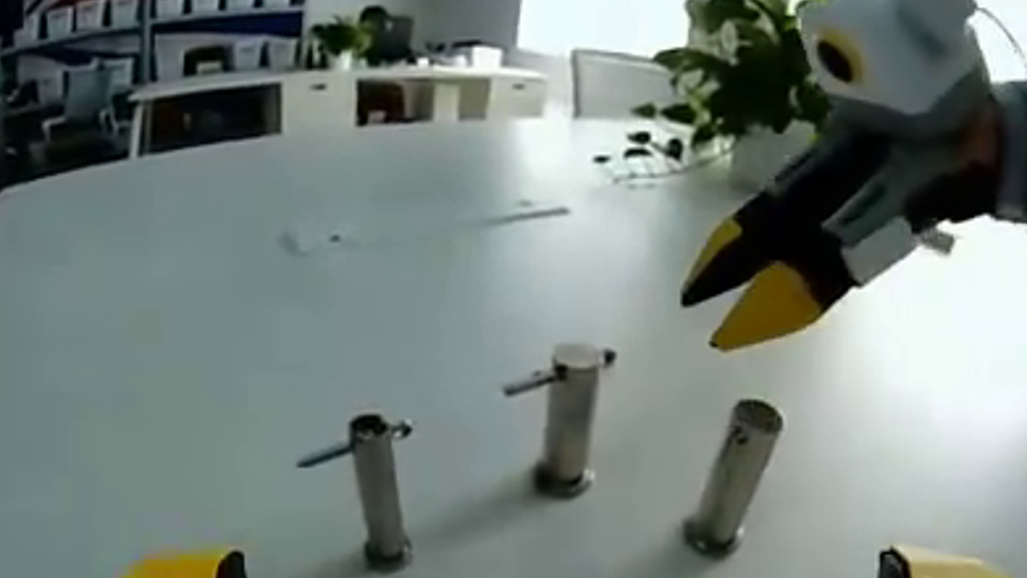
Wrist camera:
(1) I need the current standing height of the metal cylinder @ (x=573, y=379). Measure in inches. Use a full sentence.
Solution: In this pose, the height of the metal cylinder @ (x=573, y=379) is 2.5 inches.
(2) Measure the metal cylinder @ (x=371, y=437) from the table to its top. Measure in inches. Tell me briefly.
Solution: The metal cylinder @ (x=371, y=437) rises 2.5 inches from the table.
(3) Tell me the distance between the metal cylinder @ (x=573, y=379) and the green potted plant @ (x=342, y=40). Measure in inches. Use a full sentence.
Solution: Taking depth into account, the metal cylinder @ (x=573, y=379) and the green potted plant @ (x=342, y=40) are 126.0 inches apart.
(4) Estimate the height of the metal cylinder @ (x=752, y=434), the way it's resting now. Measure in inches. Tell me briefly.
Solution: As it sits, the metal cylinder @ (x=752, y=434) is 2.6 inches tall.
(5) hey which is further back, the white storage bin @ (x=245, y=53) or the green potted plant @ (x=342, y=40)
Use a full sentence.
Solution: Given the white storage bin @ (x=245, y=53) and the green potted plant @ (x=342, y=40), the farther one from the lens is the white storage bin.
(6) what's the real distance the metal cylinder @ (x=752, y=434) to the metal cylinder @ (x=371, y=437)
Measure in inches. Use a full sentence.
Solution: The real-world distance between the metal cylinder @ (x=752, y=434) and the metal cylinder @ (x=371, y=437) is approximately 4.9 inches.
